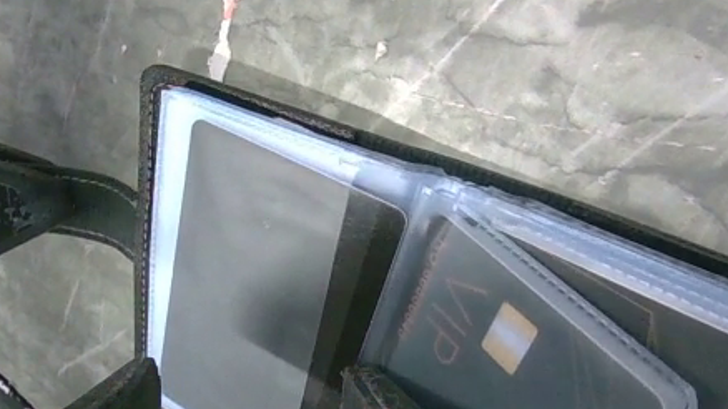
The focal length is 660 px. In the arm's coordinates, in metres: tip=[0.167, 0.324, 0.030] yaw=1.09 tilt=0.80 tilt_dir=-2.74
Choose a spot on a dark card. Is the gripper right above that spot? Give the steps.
Dark card: pixel (547, 389)
Where the gripper would land: (296, 346)
Error right in the picture ≈ 0.058 m
Error up in the picture ≈ 0.011 m, after correcting for the viewing angle (in raw pixels, the point is below the landing spot)
Picture right, in the arm's axes = (cos(yaw), sin(yaw)) = (cos(1.09), sin(1.09)) = (0.462, 0.887)
Picture up, in the arm's axes = (-sin(yaw), cos(yaw)) = (-0.887, 0.462)
Move = error right × picture right + error up × picture up = 0.058 × (0.462, 0.887) + 0.011 × (-0.887, 0.462) = (0.017, 0.057) m
Goal = tip + move = (0.167, 0.324) + (0.017, 0.057) = (0.184, 0.381) m
Distance to move = √(0.017² + 0.057²) = 0.059 m
Lined up (within 0.02 m)? 0.059 ≥ 0.02, so no
